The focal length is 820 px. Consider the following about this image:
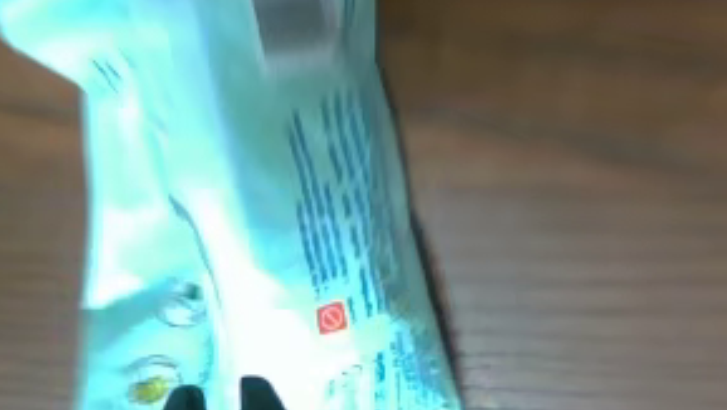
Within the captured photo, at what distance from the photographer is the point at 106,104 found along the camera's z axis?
0.17 meters

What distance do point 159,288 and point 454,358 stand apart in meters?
0.06

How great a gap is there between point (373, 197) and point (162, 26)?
0.175 feet

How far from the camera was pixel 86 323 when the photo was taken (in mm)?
178

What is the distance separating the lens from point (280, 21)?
155 mm

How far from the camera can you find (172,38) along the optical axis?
154 millimetres

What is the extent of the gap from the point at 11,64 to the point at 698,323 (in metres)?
0.15

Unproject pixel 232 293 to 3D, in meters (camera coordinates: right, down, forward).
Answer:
(-0.026, 0.017, 0.161)

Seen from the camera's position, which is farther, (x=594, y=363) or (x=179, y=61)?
(x=594, y=363)

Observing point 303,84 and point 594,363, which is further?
point 594,363

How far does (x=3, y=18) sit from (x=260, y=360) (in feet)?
0.30

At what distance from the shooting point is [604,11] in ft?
0.55

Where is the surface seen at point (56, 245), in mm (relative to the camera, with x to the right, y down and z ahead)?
(-69, 9, 176)

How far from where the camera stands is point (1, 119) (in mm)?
172

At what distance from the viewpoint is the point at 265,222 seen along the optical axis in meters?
0.16

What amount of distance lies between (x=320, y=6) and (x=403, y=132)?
3.2 centimetres

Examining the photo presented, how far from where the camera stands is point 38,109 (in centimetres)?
17.1

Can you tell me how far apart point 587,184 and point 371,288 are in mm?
47

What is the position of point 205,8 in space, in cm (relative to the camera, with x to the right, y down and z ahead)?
(-3.0, -3.8, 15.2)

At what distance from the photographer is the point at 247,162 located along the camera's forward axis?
0.15 metres
